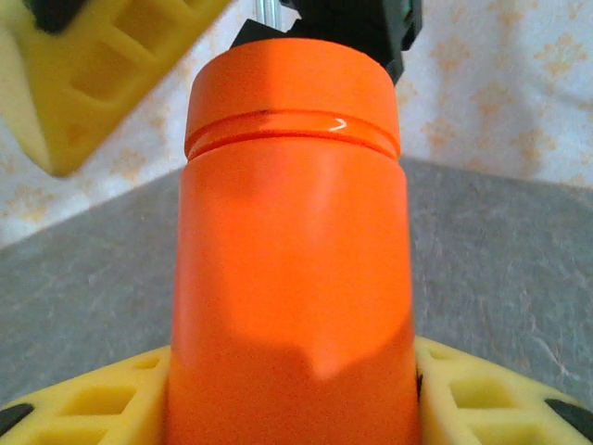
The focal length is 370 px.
Prompt: What's the depth to the spot at (86, 91)?
Response: 62 mm.

Prompt: I need to know if the orange pill bottle at (291, 278) is closer than 30 mm to the camera. Yes or no?
Response: No.

Prompt: Estimate the true distance between the spot at (380, 413) and the cap at (295, 93).
Response: 57 mm.

